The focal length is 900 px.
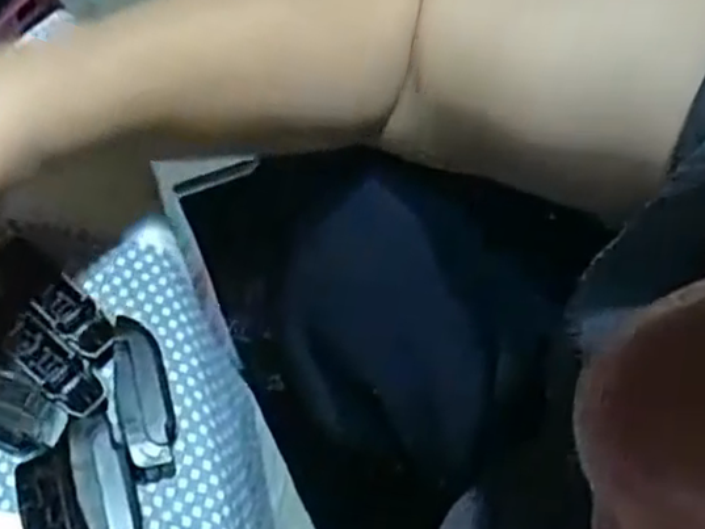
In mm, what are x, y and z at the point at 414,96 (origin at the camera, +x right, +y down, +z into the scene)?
(23, -64, 347)

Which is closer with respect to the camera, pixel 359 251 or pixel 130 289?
pixel 130 289

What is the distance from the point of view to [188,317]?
328 millimetres

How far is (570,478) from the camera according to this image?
41.4 centimetres

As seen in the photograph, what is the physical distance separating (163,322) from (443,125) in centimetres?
13.0

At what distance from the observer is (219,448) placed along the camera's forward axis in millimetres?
308

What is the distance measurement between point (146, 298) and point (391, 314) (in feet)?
0.483

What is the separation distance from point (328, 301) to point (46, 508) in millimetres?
201

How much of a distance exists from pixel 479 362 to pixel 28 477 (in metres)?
0.221

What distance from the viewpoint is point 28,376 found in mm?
299

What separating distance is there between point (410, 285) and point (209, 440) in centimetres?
15.0

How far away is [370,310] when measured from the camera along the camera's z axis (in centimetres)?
44.4

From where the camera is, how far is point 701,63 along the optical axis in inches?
12.22

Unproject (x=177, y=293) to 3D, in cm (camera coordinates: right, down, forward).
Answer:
(-6.5, 1.1, 33.2)

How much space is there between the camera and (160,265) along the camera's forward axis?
0.335 m

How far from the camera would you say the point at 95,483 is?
280 mm

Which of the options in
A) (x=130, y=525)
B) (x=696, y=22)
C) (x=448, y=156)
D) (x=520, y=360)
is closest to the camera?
(x=130, y=525)

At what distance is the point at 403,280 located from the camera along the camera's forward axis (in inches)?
16.73

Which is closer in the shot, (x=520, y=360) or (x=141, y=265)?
(x=141, y=265)

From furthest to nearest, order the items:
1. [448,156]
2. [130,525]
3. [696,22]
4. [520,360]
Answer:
[520,360], [448,156], [696,22], [130,525]

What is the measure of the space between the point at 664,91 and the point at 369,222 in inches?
5.65

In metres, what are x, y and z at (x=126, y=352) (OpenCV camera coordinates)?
(-0.076, 0.030, 0.299)
